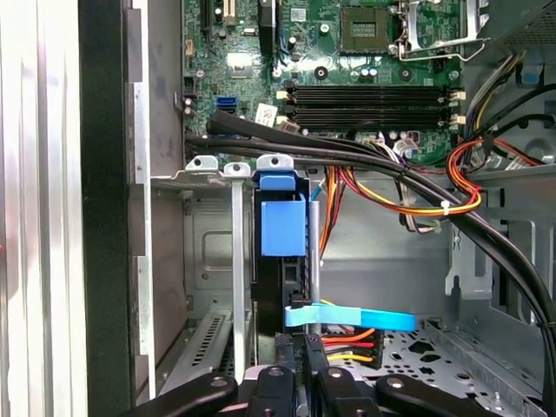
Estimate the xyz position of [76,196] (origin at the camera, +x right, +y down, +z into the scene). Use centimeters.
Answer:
(-18.6, -1.4, 31.6)

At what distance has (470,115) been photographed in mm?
297

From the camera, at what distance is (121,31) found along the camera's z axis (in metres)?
0.14

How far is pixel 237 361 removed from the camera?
6.54 inches

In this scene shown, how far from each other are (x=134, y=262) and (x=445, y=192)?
7.69 inches

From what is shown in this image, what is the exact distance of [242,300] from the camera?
0.17 meters

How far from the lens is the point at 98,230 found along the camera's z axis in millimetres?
144

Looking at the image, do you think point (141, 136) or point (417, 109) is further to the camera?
point (417, 109)

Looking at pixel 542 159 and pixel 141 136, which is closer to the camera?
pixel 141 136

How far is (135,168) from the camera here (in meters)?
0.15

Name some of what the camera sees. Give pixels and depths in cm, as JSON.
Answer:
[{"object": "green motherboard", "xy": [348, 70], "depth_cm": 30.0}, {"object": "disk", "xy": [282, 216], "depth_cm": 16.2}]

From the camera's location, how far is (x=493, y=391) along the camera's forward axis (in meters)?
0.21

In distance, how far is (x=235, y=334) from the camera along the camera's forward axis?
0.549 ft

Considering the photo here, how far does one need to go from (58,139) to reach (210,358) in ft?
0.81

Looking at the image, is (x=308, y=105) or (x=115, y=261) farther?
(x=308, y=105)

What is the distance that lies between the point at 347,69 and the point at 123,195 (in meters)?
0.23

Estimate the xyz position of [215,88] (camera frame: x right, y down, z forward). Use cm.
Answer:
(-5.5, -10.7, 29.6)

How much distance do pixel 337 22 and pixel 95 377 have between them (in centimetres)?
31.2
